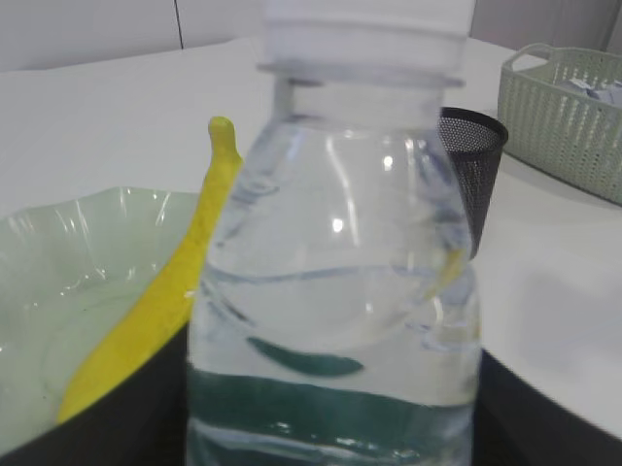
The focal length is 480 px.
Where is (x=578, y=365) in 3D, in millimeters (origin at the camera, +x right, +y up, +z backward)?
(168, -94, -304)

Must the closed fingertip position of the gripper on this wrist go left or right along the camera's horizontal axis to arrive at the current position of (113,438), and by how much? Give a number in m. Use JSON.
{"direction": "left", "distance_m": 0.030}

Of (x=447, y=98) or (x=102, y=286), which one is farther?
(x=447, y=98)

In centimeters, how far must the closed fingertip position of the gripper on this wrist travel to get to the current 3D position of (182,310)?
19.1

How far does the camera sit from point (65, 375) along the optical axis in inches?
11.61

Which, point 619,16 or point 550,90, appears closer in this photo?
point 550,90

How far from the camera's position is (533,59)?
1.950 feet

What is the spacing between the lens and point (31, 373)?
11.65 inches

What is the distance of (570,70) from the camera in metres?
0.576

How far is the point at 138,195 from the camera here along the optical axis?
1.218 ft

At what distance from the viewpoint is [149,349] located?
27.3cm

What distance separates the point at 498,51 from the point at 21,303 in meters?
0.848

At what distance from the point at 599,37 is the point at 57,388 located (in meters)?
1.962

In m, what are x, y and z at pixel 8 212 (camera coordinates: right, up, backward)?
(-0.280, 0.004, -0.445)

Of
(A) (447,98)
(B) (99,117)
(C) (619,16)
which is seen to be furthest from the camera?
(C) (619,16)

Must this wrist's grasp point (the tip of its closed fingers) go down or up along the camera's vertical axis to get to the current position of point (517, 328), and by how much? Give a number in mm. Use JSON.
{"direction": "down", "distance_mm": 45}

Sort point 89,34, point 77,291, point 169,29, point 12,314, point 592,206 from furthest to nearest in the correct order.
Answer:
point 169,29 → point 89,34 → point 592,206 → point 77,291 → point 12,314

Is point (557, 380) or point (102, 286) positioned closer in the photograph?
point (557, 380)

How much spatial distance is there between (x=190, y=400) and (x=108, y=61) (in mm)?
850

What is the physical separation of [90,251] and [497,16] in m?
1.328

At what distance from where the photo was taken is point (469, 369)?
0.088 m

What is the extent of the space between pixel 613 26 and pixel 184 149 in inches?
68.94

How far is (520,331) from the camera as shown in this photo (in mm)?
328

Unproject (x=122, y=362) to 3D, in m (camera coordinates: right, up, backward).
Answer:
(-0.104, -0.080, -0.265)

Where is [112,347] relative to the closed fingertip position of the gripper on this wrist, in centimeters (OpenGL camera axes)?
(-11.5, -4.2, -15.1)

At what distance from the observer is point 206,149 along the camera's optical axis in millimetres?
552

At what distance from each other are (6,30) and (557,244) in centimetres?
81.7
